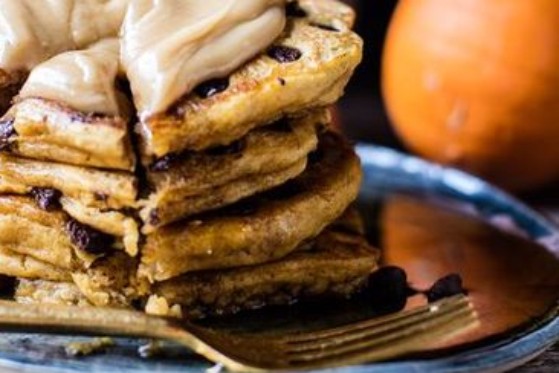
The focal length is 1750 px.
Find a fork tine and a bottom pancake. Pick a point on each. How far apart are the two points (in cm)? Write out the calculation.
Fork tine: at (376, 324), depth: about 40.7 cm
Bottom pancake: at (223, 286), depth: about 42.0 cm
Difference across the image: about 3.6 cm
Depth difference = 42.0 - 40.7 = 1.3 cm
Straight-line distance = sqrt(difference across the image^2 + depth difference^2) = sqrt(3.6^2 + 1.3^2) = 3.8 cm
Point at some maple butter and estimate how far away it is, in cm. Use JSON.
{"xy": [127, 23], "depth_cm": 42.4}
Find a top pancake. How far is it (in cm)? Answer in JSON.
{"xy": [109, 139], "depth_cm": 39.7}
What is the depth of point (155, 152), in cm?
39.7
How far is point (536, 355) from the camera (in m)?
0.41
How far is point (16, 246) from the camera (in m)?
0.42
